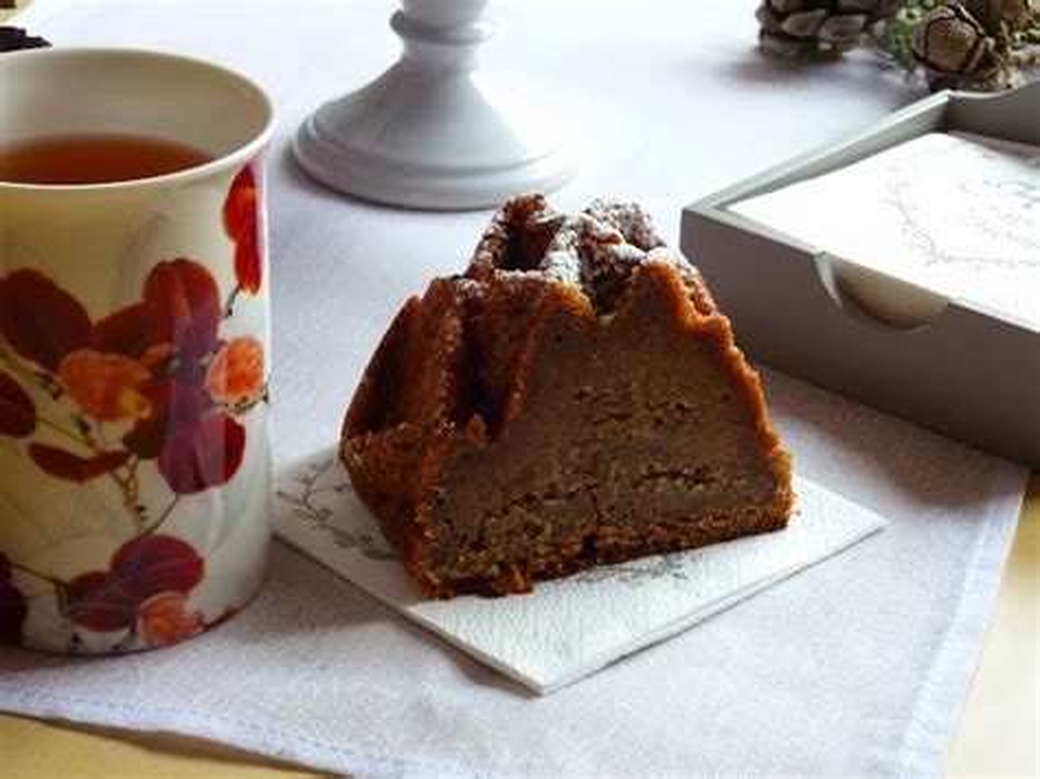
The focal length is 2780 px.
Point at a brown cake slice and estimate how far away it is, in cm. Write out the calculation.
Location: (562, 411)
Edge pixels: (343, 450), (755, 376)
Size in the image = √((755 − 343)² + (450 − 376)²) = 419 px
True size ≈ 11.2 cm
Distance = focal length × true size ÷ size in the image = 2780 × 11.2 ÷ 419 = 74.3 cm
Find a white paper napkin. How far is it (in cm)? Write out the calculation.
Location: (573, 602)
Edge pixels: (279, 532), (880, 527)
Size in the image = √((880 − 279)² + (532 − 527)²) = 601 px
True size ≈ 16.1 cm
Distance = focal length × true size ÷ size in the image = 2780 × 16.1 ÷ 601 = 74.5 cm
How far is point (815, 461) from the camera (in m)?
0.825
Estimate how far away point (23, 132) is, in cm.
72.4
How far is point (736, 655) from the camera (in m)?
0.729
